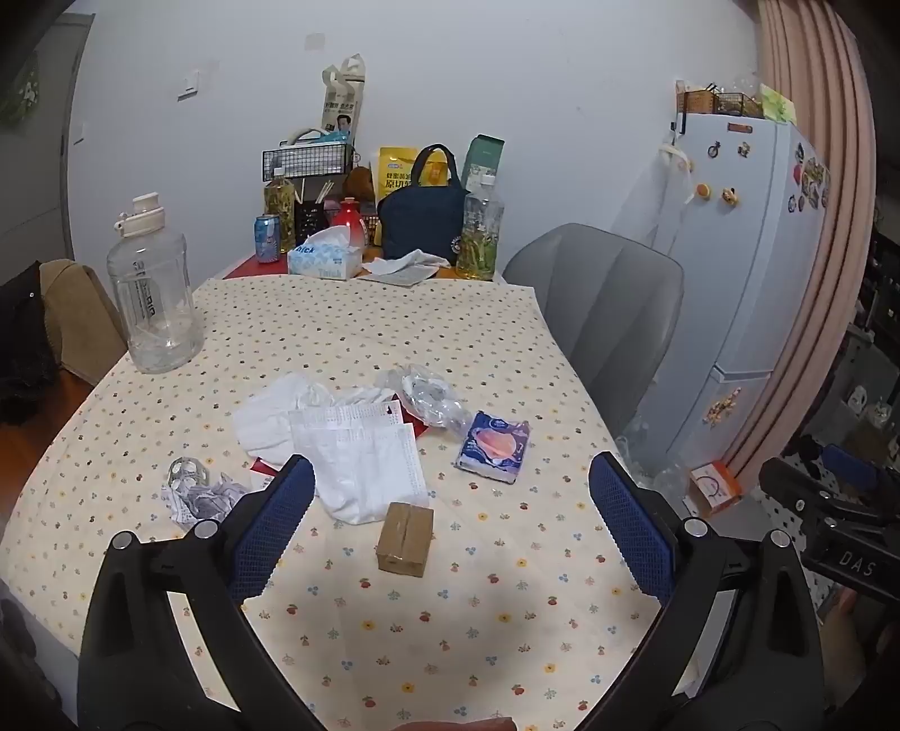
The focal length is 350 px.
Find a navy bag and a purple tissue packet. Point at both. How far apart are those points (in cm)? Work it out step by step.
Navy bag: at (420, 216), depth ≈ 73.9 cm
Purple tissue packet: at (495, 445), depth ≈ 30.7 cm
Offset across the image ≈ 41.8 cm
Depth offset = 73.9 - 30.7 = 43.2 cm
Straight-line distance = sqrt(offset across the image^2 + depth offset^2) = sqrt(41.8^2 + 43.2^2) = 60.1 cm
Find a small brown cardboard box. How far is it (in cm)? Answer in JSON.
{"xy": [404, 541], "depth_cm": 20.3}
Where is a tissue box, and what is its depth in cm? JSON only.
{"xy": [314, 260], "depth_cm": 62.6}
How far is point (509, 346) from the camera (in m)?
0.503
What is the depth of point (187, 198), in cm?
86.1
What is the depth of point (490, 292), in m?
0.676
